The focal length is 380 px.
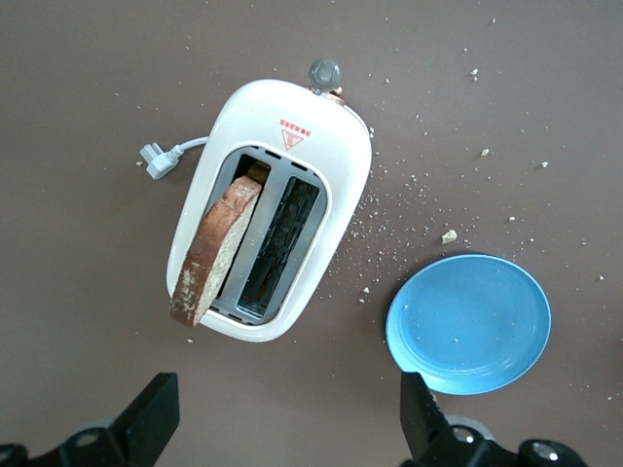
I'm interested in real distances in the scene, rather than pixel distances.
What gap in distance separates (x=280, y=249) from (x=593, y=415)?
0.51m

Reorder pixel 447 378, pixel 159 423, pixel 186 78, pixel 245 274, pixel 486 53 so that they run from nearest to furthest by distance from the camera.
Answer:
pixel 159 423
pixel 245 274
pixel 486 53
pixel 186 78
pixel 447 378

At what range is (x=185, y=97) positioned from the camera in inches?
17.03

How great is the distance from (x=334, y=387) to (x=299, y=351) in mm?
76

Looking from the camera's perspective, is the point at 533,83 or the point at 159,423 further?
the point at 533,83

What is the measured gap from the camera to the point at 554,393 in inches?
20.06

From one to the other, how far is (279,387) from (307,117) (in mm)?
414

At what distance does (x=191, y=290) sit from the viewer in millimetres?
246

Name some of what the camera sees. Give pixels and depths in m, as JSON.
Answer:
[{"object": "toaster", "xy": [291, 184], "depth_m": 0.297}]

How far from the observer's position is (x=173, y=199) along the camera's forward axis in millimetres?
472

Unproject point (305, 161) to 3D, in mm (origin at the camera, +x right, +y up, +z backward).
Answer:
(-7, 58, -284)

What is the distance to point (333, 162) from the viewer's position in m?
0.28

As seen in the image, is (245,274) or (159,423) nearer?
(159,423)

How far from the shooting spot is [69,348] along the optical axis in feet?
1.84

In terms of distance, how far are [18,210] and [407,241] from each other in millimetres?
509

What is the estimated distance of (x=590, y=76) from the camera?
0.39 m

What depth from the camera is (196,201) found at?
30.6 centimetres

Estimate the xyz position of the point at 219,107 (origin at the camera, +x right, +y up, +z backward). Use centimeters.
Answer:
(-11.0, 15.0, -43.2)
